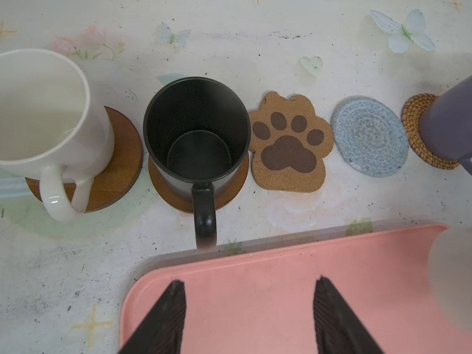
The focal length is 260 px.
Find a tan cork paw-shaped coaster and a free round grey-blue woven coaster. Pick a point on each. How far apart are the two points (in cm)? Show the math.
Tan cork paw-shaped coaster: pixel (288, 147), depth ≈ 31.5 cm
Free round grey-blue woven coaster: pixel (368, 137), depth ≈ 34.1 cm
Offset across the image ≈ 10.9 cm
Depth offset = 34.1 − 31.5 = 2.6 cm
Distance = √(offset across the image² + depth offset²) = √(10.9² + 2.6²) = 11.2 cm
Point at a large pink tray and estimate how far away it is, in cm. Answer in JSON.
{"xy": [251, 345], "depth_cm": 24.7}
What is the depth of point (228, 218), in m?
0.283
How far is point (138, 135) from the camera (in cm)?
28.6
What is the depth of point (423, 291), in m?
0.292
